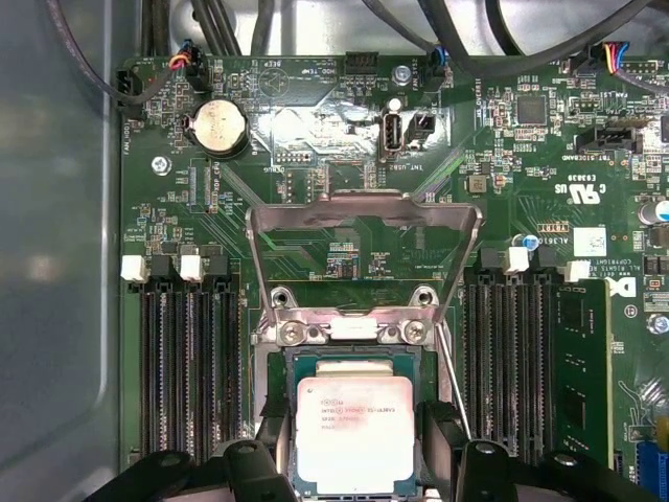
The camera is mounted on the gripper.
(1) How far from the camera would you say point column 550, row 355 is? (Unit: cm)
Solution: 15.7 cm
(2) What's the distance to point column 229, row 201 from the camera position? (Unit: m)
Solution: 0.163 m
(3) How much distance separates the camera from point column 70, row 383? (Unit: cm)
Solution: 13.5 cm
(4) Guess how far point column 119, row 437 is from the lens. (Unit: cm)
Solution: 16.0 cm
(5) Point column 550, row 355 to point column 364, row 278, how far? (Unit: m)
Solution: 0.077 m
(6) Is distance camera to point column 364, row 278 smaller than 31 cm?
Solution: yes
